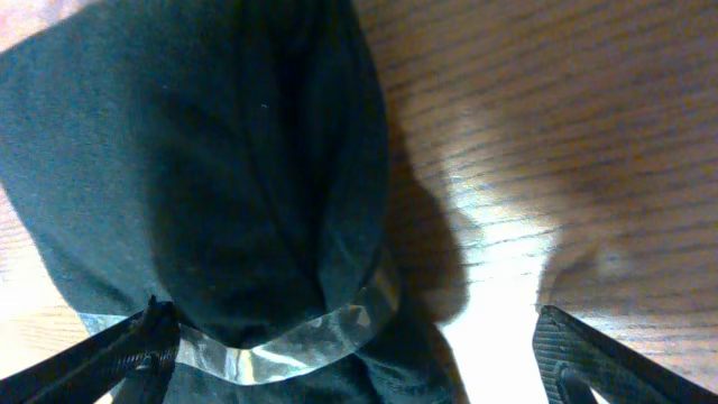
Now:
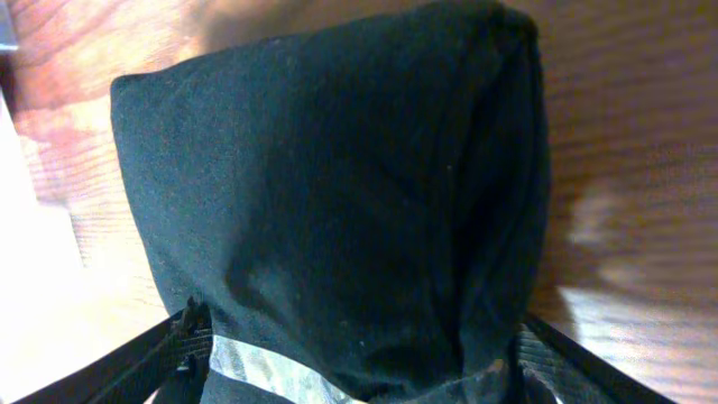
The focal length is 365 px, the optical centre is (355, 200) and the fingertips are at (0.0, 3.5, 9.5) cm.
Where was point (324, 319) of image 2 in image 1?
[176, 270]
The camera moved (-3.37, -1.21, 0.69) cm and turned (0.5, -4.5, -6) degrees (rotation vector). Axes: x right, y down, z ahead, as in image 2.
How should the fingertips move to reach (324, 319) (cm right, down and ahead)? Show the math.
Same point in image 1: (176, 270)
Lens distortion: small
Without the rotation = (176, 270) rotated by (-0.5, 4.5, 6) degrees = (204, 254)
Disparity in x = 204 - 324 = -120 px
Pixels from centre = 204 - 355 = -151 px
Depth = (focal length * move right - pixels from centre * move ahead) / disparity = (365 * (-3.37) - (-151) * 0.69) / (-120) = (-1230.05 - (-104.19)) / (-120) = -1125.86 / (-120) = 9.4 cm
Right of the camera = (x - centre x) * depth / focal length = (324 - 355) * 9.4 / 365 = -0.8 cm
Down from the camera = (y - centre y) * depth / focal length = (319 - 200) * 9.4 / 365 = 3.1 cm
From the fingertips = (right, down, depth) - fingertips = (-0.8, 3.1, 9.4) - (0.0, 3.5, 9.5) = (-0.8, -0.4, -0.1) cm
Would closing now pinch that exact spot? yes
